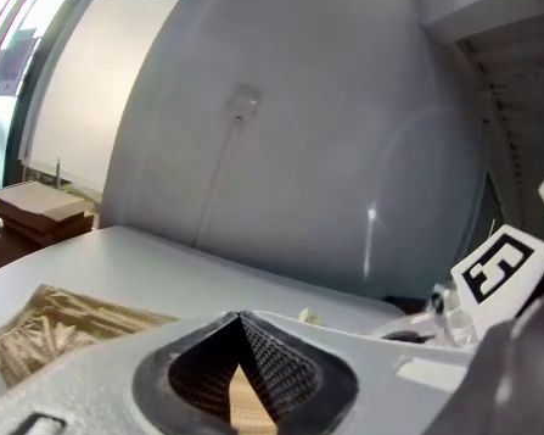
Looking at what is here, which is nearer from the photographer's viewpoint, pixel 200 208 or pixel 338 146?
pixel 200 208

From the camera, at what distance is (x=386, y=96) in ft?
2.245

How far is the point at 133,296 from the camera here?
255 mm

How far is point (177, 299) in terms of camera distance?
30.8cm

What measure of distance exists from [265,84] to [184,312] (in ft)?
2.278

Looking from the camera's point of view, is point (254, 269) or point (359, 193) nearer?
point (254, 269)

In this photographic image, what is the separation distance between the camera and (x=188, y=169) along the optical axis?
21.25 inches

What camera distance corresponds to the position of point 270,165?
0.616 meters

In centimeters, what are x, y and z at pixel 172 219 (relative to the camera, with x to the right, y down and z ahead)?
(-32.8, 0.6, 55.0)

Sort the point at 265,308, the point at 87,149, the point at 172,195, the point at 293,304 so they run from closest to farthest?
the point at 265,308 → the point at 293,304 → the point at 172,195 → the point at 87,149

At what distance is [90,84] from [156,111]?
642mm

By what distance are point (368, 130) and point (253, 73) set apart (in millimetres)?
492

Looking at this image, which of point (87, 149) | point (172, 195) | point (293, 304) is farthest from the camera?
point (87, 149)

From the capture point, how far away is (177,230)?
0.561 meters

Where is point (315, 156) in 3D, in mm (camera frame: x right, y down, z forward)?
(161, -219, 654)

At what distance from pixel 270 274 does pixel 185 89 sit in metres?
0.670

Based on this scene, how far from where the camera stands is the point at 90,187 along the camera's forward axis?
642 millimetres

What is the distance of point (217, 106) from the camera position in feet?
1.720

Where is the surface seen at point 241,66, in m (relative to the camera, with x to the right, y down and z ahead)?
(-0.083, -0.507, 0.513)

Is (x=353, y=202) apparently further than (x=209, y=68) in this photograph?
Yes

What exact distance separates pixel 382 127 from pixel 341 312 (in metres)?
0.742

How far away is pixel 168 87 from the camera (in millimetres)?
458

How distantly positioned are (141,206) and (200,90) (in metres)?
0.426
